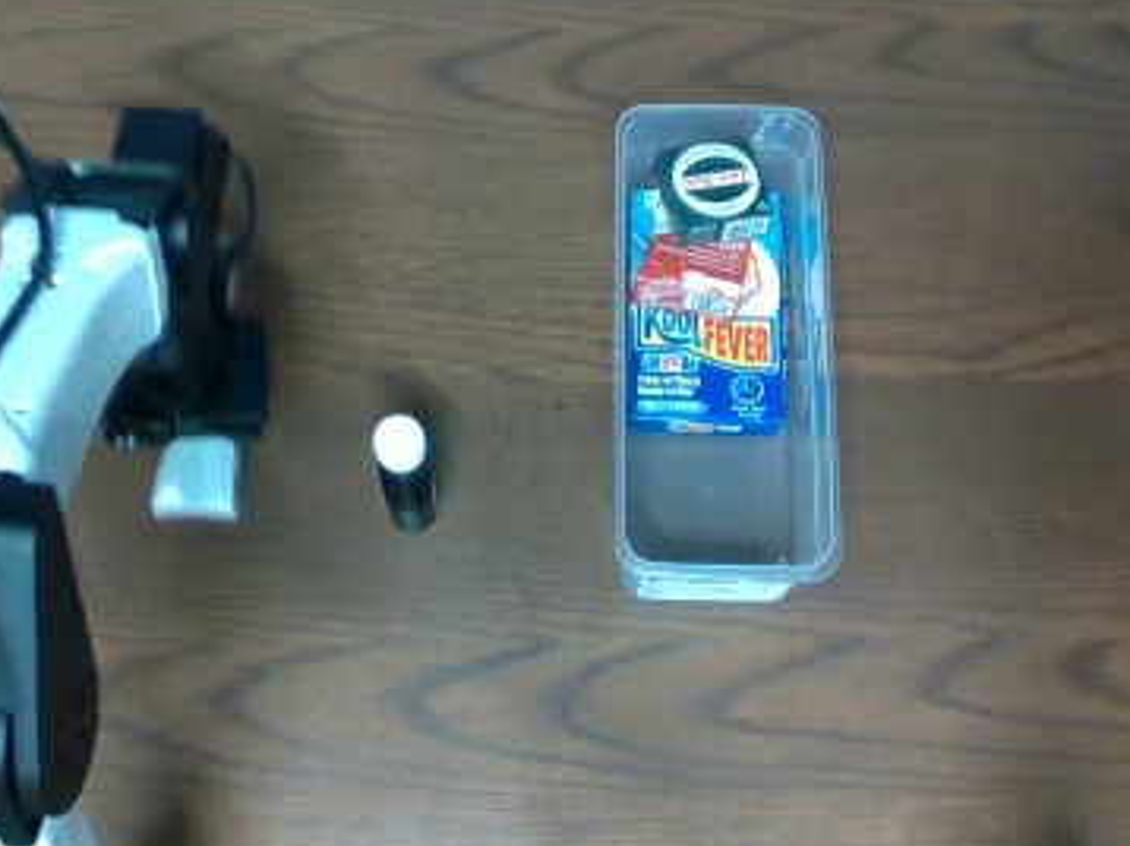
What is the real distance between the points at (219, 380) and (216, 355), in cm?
2.3
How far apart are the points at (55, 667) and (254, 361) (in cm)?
34.2
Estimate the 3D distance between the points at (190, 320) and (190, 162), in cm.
8.3
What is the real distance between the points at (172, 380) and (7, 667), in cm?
29.9
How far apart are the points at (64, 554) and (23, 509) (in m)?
0.03
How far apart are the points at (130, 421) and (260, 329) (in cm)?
8.9
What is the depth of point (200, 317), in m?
0.73
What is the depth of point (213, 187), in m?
0.75
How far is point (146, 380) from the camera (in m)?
0.76
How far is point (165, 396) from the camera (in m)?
0.77
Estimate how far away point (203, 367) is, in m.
0.77
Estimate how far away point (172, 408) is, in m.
0.79
